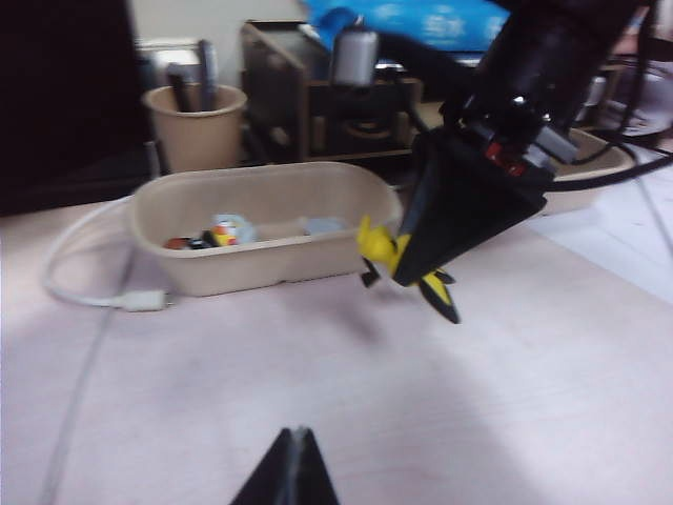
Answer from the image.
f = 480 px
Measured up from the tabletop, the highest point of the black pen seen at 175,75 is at 12.4 cm.
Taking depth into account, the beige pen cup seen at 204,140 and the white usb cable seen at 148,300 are 13.4 cm apart.
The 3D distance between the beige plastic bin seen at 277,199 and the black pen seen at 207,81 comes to 11.6 cm.
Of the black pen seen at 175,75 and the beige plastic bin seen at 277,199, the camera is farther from the beige plastic bin.
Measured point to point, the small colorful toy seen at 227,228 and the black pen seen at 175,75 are 11.0 cm apart.
